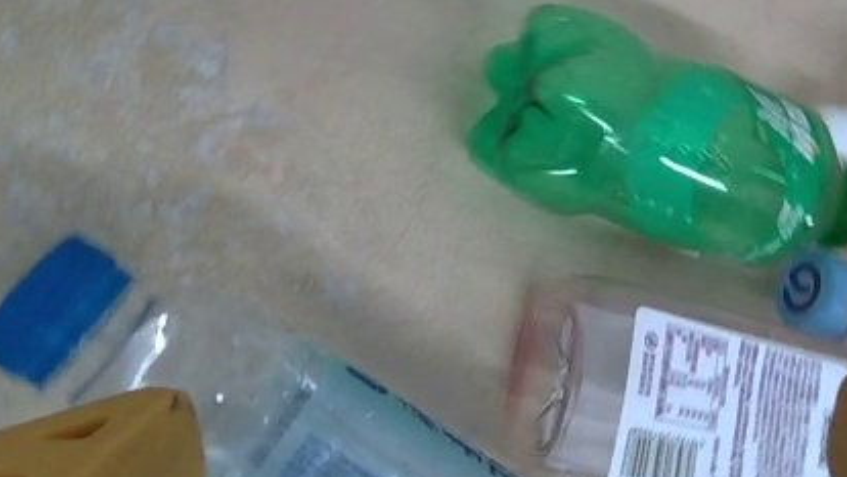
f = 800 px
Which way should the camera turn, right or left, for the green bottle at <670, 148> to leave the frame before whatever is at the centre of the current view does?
left
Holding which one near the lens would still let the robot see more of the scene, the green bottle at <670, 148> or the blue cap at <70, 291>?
the blue cap
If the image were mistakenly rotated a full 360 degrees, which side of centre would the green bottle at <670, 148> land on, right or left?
right
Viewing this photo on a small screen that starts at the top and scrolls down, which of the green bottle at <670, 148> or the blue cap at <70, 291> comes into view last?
the blue cap
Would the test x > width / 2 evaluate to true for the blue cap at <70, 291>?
no
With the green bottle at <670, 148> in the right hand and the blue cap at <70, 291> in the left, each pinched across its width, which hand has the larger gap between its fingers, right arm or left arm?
right arm
